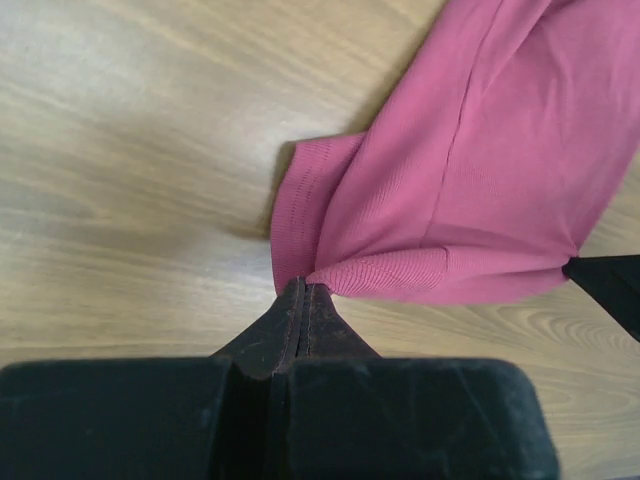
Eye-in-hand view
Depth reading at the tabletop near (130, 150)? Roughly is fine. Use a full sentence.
The tabletop near (130, 150) sits 17 cm from the camera.
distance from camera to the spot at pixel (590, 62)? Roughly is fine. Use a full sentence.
The depth of the spot at pixel (590, 62) is 27 cm.
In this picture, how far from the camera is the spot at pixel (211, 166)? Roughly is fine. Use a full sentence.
The spot at pixel (211, 166) is at a depth of 19 cm.
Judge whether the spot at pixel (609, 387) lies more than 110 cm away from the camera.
No
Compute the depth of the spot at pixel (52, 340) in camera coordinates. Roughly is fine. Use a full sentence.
The spot at pixel (52, 340) sits 17 cm from the camera.
